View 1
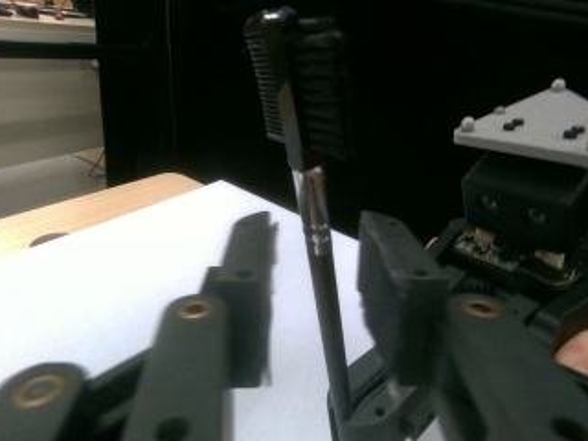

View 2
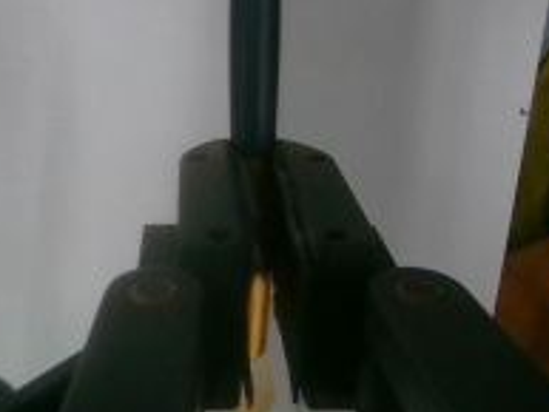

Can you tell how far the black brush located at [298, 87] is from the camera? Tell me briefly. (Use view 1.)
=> Close to 7.4 centimetres.
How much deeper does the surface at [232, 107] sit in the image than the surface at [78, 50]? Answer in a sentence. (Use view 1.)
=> The surface at [232, 107] sits 17.3 centimetres further back.
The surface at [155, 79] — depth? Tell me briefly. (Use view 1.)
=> Looks like 127.2 centimetres.
